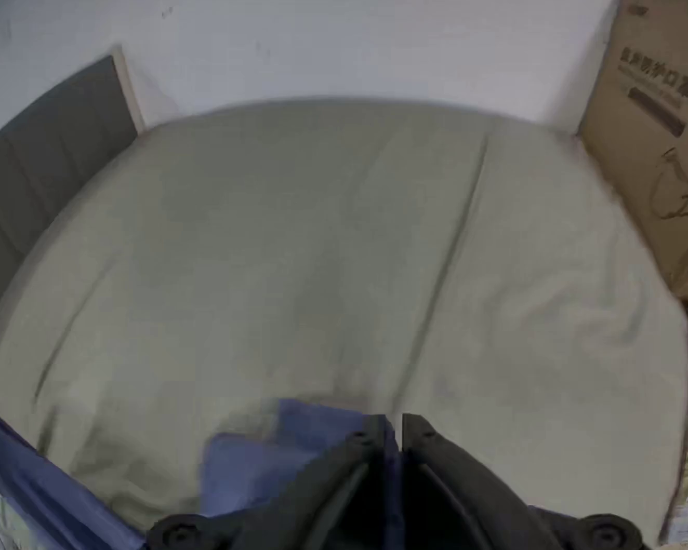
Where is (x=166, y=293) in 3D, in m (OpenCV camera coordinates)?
(-0.233, 0.020, 0.345)

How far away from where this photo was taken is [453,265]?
0.324m

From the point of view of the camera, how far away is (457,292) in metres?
0.301

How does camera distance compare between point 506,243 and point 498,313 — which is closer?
point 498,313

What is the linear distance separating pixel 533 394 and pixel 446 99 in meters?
0.769

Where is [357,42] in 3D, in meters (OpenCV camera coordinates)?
(0.008, -0.614, 0.631)

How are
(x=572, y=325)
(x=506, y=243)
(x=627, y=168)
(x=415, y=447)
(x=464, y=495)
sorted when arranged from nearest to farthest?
(x=464, y=495) < (x=415, y=447) < (x=572, y=325) < (x=506, y=243) < (x=627, y=168)

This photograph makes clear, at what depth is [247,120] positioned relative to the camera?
2.351 feet

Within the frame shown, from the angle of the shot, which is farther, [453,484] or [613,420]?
[613,420]

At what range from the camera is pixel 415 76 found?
667 mm

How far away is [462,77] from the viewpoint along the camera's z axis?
2.070 feet

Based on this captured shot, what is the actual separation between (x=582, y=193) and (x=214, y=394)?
64.8 centimetres

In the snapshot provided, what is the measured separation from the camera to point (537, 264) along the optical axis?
31.6 centimetres

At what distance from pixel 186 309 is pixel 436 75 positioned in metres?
0.780

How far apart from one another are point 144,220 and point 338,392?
18.36 inches

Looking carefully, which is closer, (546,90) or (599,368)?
(599,368)

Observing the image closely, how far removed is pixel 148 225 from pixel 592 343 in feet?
2.212

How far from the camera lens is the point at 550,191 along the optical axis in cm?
41.6

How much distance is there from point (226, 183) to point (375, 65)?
51.7cm

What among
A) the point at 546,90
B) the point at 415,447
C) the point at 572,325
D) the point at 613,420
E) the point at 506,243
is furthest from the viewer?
the point at 546,90

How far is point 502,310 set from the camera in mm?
280

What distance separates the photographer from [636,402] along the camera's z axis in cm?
18.5

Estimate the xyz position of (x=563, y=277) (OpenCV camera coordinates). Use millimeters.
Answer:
(272, -1, 299)
